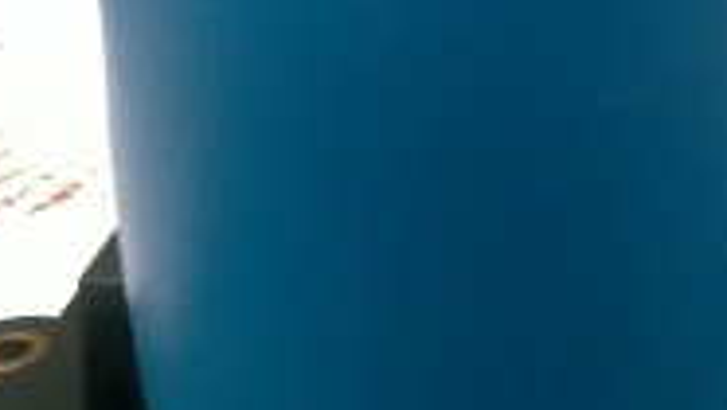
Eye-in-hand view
1. how far away is point (60,181) from point (41,255)
(in centimetres) Round it.
4 cm.
2. From this vantage point, how far off is point (56,255)? (in centimetres) Round it.
24 cm.
3. What's the camera's distance to point (9,228)? (in centimetres) Round it.
25 cm.
